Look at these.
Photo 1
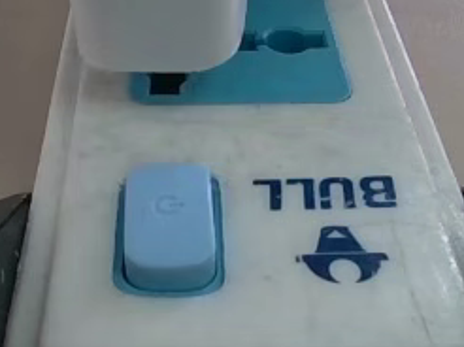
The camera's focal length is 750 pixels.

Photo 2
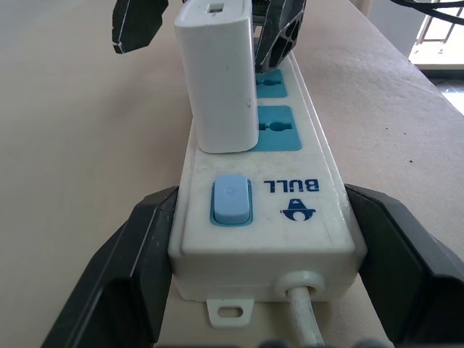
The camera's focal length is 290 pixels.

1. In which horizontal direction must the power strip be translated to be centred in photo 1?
left
